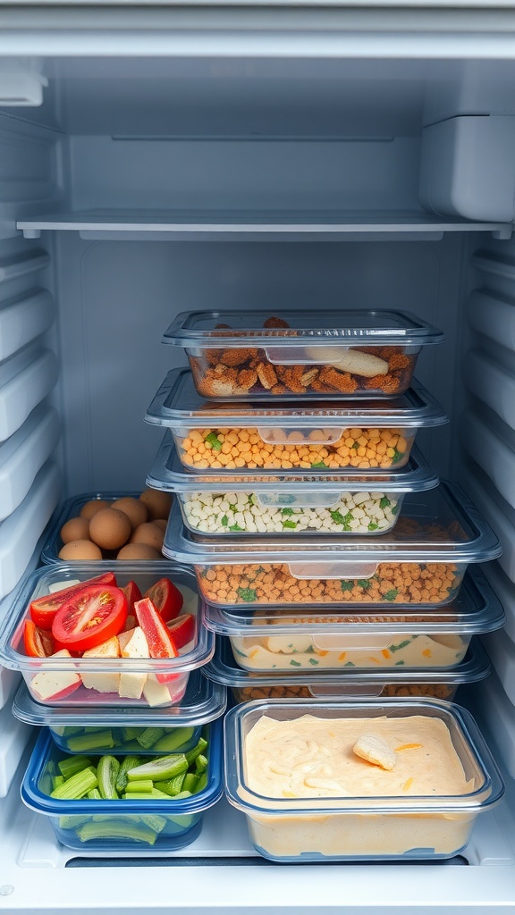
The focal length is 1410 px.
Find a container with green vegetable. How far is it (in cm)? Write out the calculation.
Pixel: (125, 794)
Edges: (23, 800), (221, 789)
Apparent size = √((221 - 23)² + (800 - 789)²) = 198 px
Real size ≈ 13.9 cm
Distance = focal length · real size / apparent size = 1410 · 13.9 / 198 = 99.0 cm
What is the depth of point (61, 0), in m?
0.80
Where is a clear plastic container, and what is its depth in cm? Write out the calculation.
Pixel: (344, 567)
Edges: (166, 554), (499, 545)
Apparent size = √((499 - 166)² + (554 - 545)²) = 333 px
Real size ≈ 24.6 cm
Distance = focal length · real size / apparent size = 1410 · 24.6 / 333 = 104.2 cm
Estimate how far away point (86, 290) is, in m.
1.24
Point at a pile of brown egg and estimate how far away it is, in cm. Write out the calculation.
Pixel: (117, 528)
Edges: (63, 542), (168, 516)
Apparent size = √((168 - 63)² + (542 - 516)²) = 108 px
Real size ≈ 9.0 cm
Distance = focal length · real size / apparent size = 1410 · 9.0 / 108 = 117.5 cm
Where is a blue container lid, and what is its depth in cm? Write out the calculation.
Pixel: (118, 806)
Edges: (21, 788), (221, 784)
Apparent size = √((221 - 21)² + (788 - 784)²) = 200 px
Real size ≈ 13.8 cm
Distance = focal length · real size / apparent size = 1410 · 13.8 / 200 = 97.3 cm
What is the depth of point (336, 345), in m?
1.01
